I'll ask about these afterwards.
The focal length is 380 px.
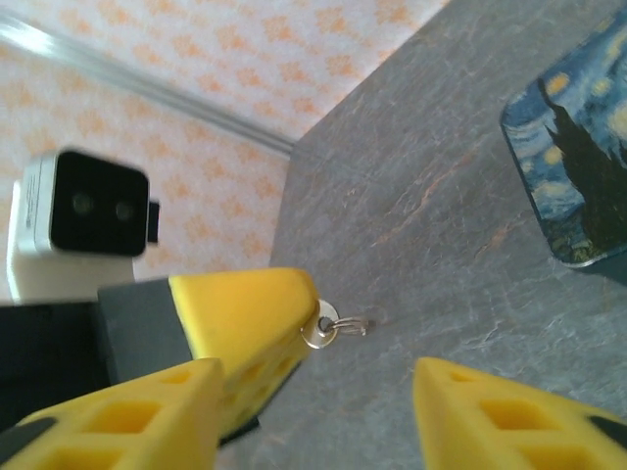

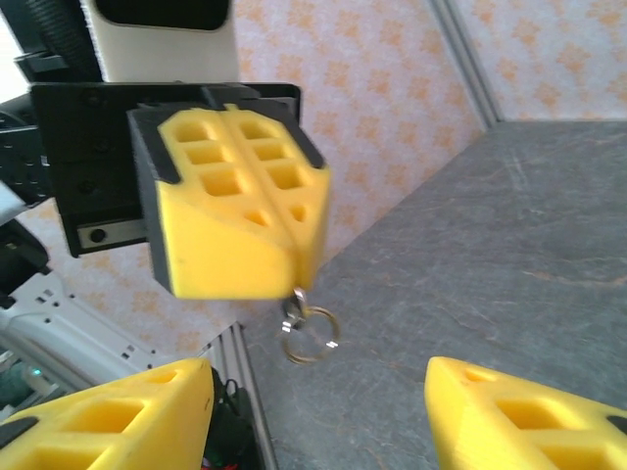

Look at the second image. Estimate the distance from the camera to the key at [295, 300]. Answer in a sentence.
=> That's 9.8 cm.
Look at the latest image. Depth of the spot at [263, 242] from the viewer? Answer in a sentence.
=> I'd say 9.1 cm.
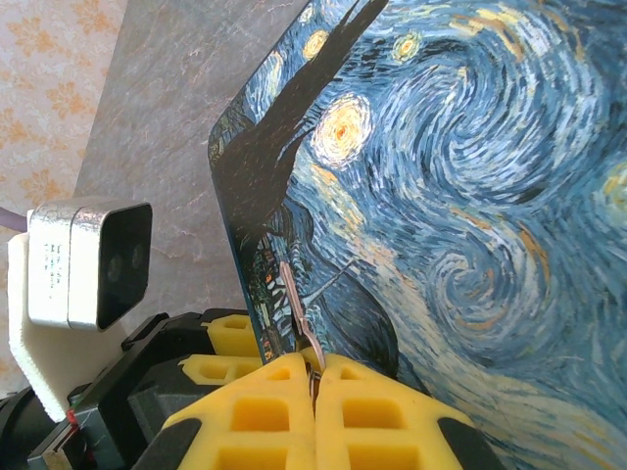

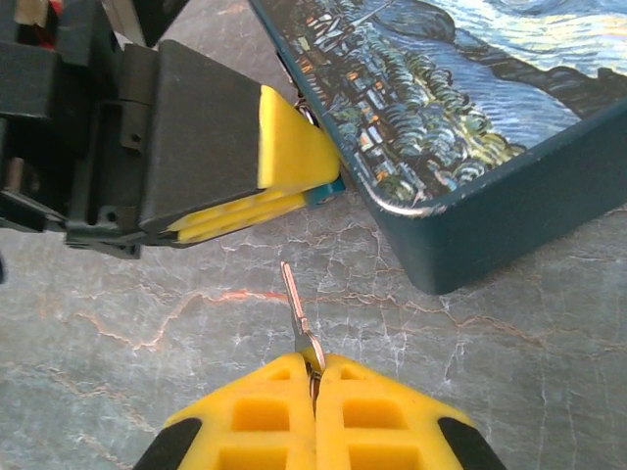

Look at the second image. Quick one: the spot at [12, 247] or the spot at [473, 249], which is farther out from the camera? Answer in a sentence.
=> The spot at [473, 249] is further away.
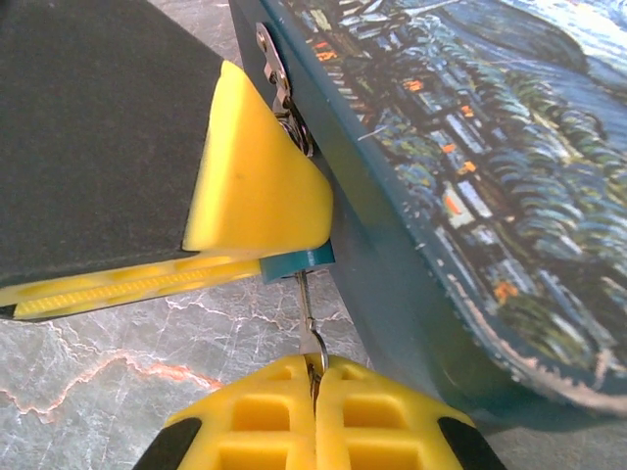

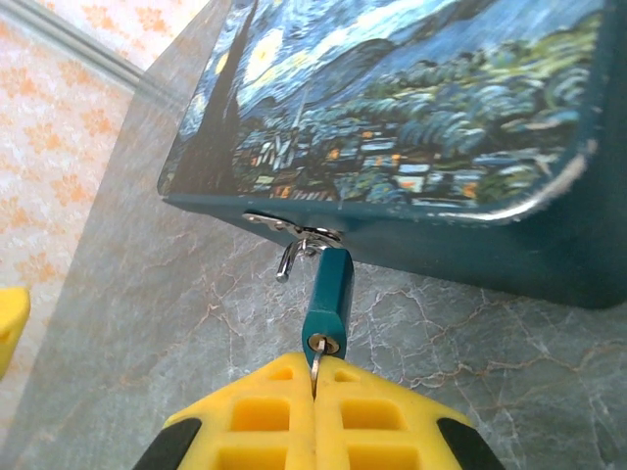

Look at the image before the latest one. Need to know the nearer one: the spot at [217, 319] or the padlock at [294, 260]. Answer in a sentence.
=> The padlock at [294, 260] is closer.
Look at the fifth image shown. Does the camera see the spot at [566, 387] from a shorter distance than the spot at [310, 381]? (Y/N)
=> Y
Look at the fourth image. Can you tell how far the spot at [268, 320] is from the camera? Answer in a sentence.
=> The camera is 20.5 cm from the spot at [268, 320].
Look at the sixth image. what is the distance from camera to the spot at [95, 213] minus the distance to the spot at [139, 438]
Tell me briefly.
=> 32.5 cm more distance.
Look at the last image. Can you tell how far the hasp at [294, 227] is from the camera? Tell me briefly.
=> Roughly 11.8 cm from the viewpoint.
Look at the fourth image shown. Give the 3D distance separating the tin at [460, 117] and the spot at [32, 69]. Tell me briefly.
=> 10.7 cm
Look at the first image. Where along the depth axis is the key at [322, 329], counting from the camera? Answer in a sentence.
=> Its depth is about 11.9 cm.
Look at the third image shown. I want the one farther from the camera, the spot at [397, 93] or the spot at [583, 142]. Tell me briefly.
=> The spot at [397, 93], I'd say.
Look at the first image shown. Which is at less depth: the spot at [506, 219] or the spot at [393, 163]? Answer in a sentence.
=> The closer one is the spot at [506, 219].
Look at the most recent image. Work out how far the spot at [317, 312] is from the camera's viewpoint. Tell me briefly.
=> 9.4 cm from the camera.
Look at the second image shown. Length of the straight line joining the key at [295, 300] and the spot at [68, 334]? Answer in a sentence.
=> I'd say 40.3 cm.
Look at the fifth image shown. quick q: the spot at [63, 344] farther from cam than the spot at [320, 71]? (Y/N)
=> Y
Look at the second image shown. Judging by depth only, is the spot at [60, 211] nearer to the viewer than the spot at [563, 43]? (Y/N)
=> Y
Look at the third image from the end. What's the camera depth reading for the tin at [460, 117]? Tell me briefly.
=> Approximately 9.8 cm.
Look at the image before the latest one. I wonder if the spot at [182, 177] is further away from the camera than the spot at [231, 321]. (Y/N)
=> N
